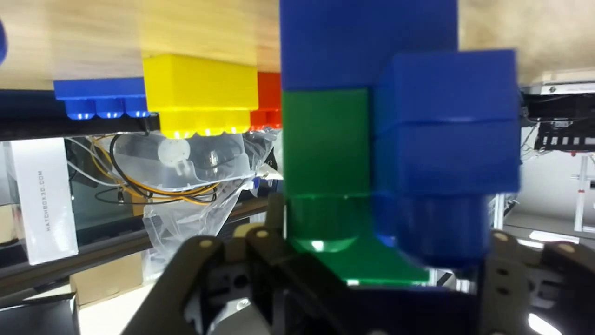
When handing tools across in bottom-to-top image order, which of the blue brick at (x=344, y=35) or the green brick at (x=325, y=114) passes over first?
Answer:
The green brick.
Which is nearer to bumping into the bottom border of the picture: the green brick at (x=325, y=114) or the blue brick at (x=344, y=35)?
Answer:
The green brick.
